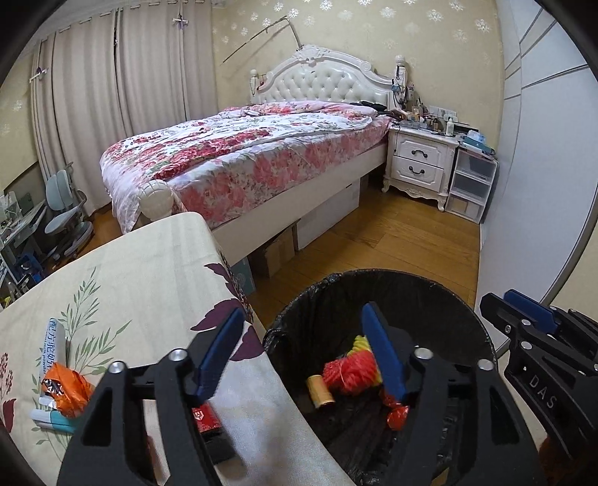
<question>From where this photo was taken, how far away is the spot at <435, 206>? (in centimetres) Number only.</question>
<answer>158.2</answer>
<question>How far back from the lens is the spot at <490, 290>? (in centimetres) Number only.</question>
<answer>69.8</answer>
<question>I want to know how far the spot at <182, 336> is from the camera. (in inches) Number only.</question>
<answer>6.4</answer>
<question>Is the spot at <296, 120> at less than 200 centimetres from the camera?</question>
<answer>Yes</answer>
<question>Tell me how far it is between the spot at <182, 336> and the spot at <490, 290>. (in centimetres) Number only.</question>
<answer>103.9</answer>
